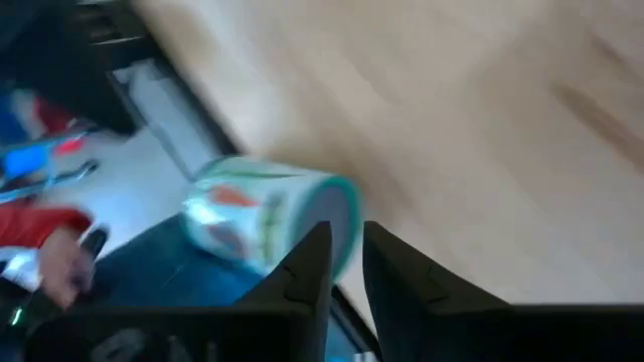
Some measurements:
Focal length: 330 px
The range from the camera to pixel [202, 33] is 22.4 cm.
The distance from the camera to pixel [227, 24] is 20.4 cm.
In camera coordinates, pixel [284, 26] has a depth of 17.6 cm.
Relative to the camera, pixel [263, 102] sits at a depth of 20.9 cm.
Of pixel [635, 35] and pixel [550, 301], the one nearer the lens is pixel [635, 35].
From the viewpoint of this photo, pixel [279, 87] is 19.5 cm away.
